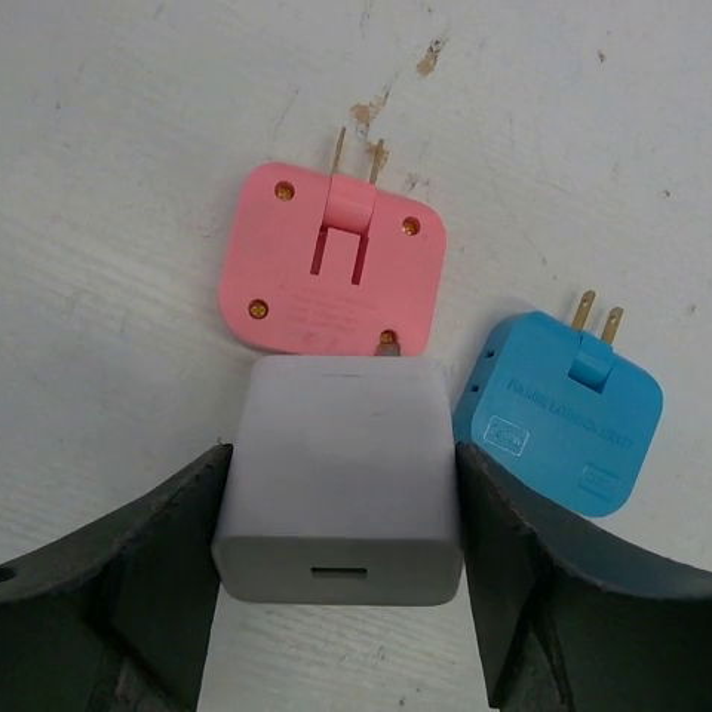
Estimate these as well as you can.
If I tell someone to run a cable straight from the camera to one object, which needs more cable, the white adapter near (341, 505) or the blue adapter near (552, 404)?
Options: the blue adapter | the white adapter

the blue adapter

If the blue adapter near (552, 404) were spun around to face directly toward the pink adapter near (334, 258), which side of the picture would it be facing, right or left?
Options: right | left

left

Which side of the blue adapter near (552, 404), right or left in the image, would need padding to protect it from a sideways knock against the white adapter near (341, 505)?
Options: right | left

left

Using a camera frame where z increases straight out from the lens, is the z value of the white adapter near (341, 505) larger than that of the blue adapter near (552, 404)?
Options: yes | no

no

